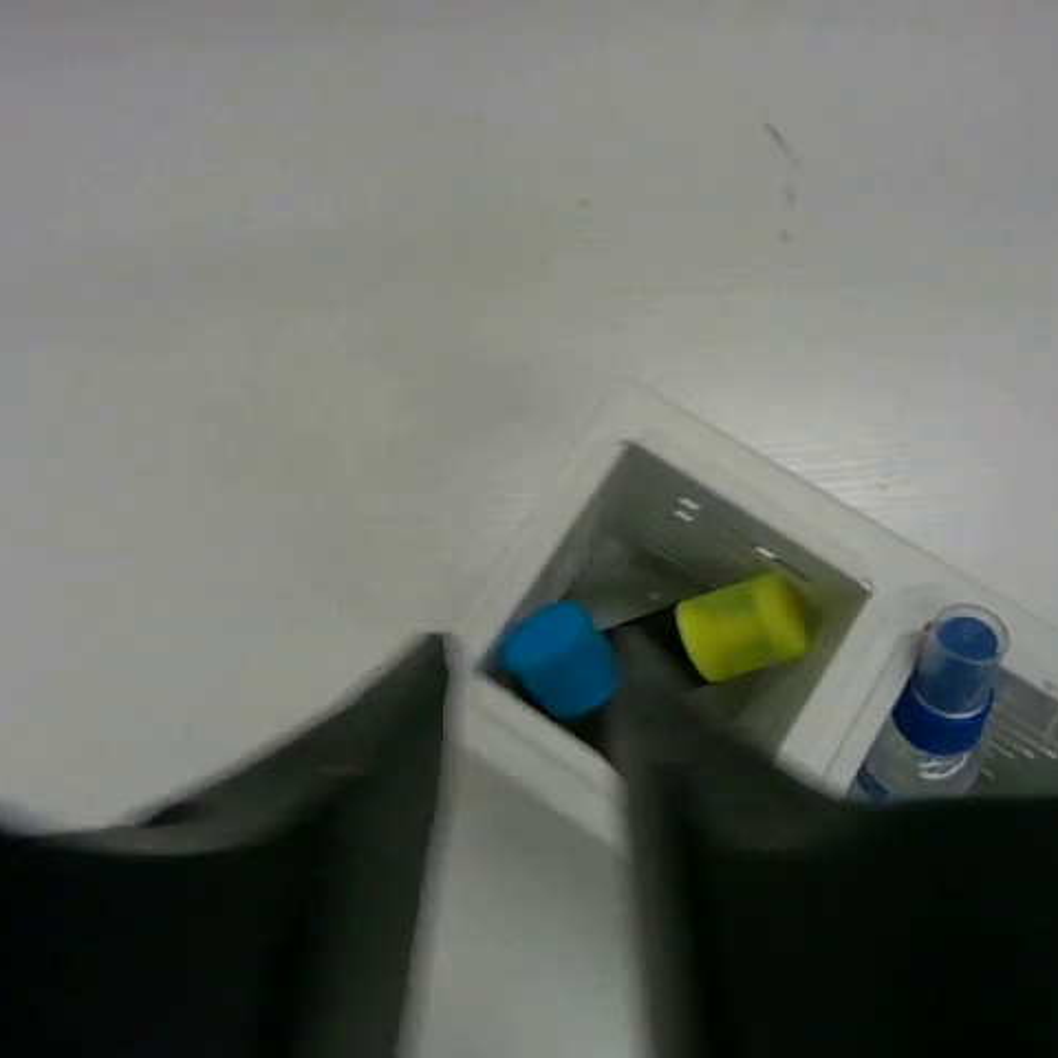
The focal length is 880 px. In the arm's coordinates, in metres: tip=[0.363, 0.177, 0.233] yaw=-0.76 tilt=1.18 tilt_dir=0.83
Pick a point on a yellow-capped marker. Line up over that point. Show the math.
Yellow-capped marker: pixel (743, 624)
Going straight down, the gripper lands at: (563, 705)
Gap right in the image ≈ 0.052 m
Gap up in the image ≈ 0.024 m
Image right, in the arm's axes = (cos(yaw), sin(yaw)) = (cos(-0.76), sin(-0.76)) = (0.725, -0.689)
Image up, in the arm's axes = (-sin(yaw), cos(yaw)) = (0.689, 0.725)
Move = gap right × image right + gap up × image up = 0.052 × (0.725, -0.689) + 0.024 × (0.689, 0.725) = (0.054, -0.018) m
Target = tip + move = (0.363, 0.177) + (0.054, -0.018) = (0.417, 0.159) m
Length of the move = √(0.054² + (-0.018)²) = 0.057 m
Already lined up (within 0.02 m)? 0.057 ≥ 0.02, so no
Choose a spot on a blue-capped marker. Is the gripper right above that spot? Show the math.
Blue-capped marker: pixel (558, 655)
Going straight down, the gripper lands at: (563, 705)
Gap right in the image ≈ 0.000 m
Gap up in the image ≈ 0.012 m
Image right, in the arm's axes = (cos(yaw), sin(yaw)) = (cos(-0.76), sin(-0.76)) = (0.725, -0.689)
Image up, in the arm's axes = (-sin(yaw), cos(yaw)) = (0.689, 0.725)
Move = gap right × image right + gap up × image up = 0.000 × (0.725, -0.689) + 0.012 × (0.689, 0.725) = (0.008, 0.009) m
Target = tip + move = (0.363, 0.177) + (0.008, 0.009) = (0.371, 0.186) m
Length of the move = √(0.008² + 0.009²) = 0.012 m
Lined up (within 0.02 m)? 0.012 < 0.02, so yes
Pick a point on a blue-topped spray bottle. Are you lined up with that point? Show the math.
Blue-topped spray bottle: pixel (933, 706)
Going straight down, the gripper lands at: (563, 705)
Gap right in the image ≈ 0.093 m
Gap up in the image ≈ -0.002 m
Image right, in the arm's axes = (cos(yaw), sin(yaw)) = (cos(-0.76), sin(-0.76)) = (0.725, -0.689)
Image up, in the arm's axes = (-sin(yaw), cos(yaw)) = (0.689, 0.725)
Move = gap right × image right + gap up × image up = 0.093 × (0.725, -0.689) + (-0.002) × (0.689, 0.725) = (0.066, -0.066) m
Target = tip + move = (0.363, 0.177) + (0.066, -0.066) = (0.429, 0.111) m
Length of the move = √(0.066² + (-0.066)²) = 0.093 m
Lined up (within 0.02 m)? 0.093 ≥ 0.02, so no
